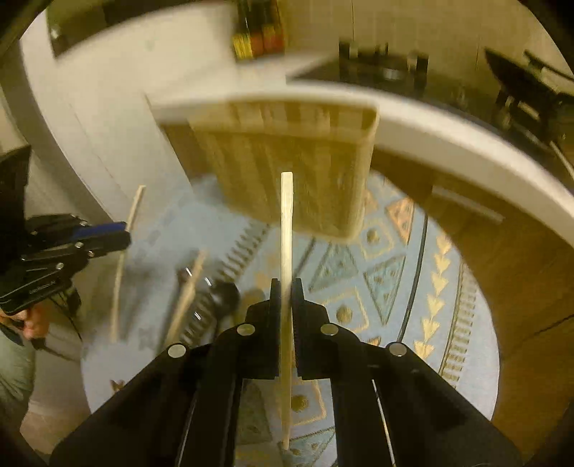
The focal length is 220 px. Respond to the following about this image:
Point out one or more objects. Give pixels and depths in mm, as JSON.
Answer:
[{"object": "single chopstick", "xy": [286, 280], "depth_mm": 116}, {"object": "loose wooden stick", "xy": [187, 298], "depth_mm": 250}, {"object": "patterned blue mat", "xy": [387, 272], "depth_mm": 233}]

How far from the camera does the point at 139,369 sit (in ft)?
0.645

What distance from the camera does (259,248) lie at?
0.914 feet

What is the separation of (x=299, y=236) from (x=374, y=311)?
12.9 cm

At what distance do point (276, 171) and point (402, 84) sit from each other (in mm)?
359

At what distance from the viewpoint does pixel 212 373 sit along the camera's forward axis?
0.186 ft

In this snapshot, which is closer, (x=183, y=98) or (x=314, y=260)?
(x=314, y=260)

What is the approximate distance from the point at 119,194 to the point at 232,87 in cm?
37.4

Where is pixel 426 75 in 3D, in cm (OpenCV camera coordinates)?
(34.1, -38.5, 35.2)

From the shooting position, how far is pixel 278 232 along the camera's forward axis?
0.946 feet

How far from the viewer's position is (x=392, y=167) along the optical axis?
0.303m

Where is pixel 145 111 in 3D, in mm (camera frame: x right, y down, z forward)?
(-355, -306, 409)

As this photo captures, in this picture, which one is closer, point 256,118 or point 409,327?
point 409,327

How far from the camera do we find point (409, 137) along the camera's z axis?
0.240 m

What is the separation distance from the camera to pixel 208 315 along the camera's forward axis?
235 millimetres

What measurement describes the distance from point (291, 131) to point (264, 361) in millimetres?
160

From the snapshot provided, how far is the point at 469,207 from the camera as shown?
0.882ft

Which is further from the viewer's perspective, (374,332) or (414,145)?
(414,145)
